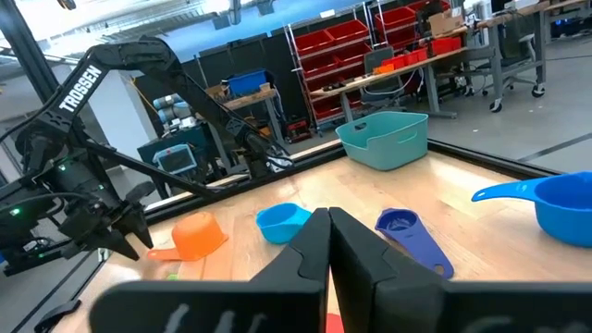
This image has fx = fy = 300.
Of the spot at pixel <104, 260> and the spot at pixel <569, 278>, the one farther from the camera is the spot at pixel <104, 260>.
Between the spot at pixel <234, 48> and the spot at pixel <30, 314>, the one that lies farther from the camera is the spot at pixel <234, 48>.
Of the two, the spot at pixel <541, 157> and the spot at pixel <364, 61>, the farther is the spot at pixel <364, 61>.
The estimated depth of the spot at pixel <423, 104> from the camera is 395 cm.
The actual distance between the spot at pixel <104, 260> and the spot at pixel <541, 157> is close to 254 cm.
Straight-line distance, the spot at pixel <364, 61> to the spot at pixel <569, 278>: 387 cm.
